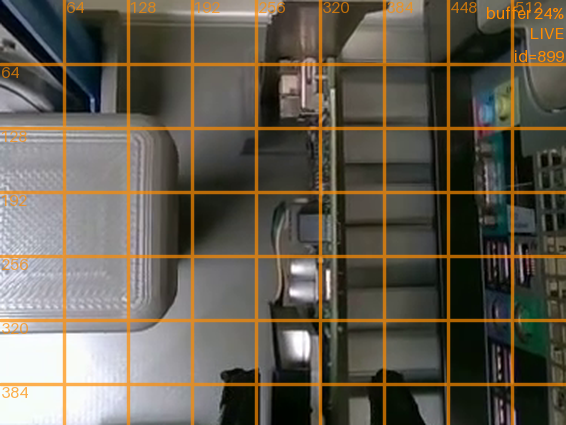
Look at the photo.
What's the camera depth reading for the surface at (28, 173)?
7.4 cm.
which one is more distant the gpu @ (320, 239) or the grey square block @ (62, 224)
The gpu.
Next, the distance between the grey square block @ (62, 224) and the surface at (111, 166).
1.0 cm.
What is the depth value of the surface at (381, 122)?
22.6 cm.
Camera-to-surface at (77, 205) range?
7.4 cm.
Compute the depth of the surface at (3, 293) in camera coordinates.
7.3 cm.
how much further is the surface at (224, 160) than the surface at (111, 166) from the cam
14.1 cm.
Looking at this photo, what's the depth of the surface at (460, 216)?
21.1 cm.
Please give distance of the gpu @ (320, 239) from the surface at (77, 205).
7.7 cm.
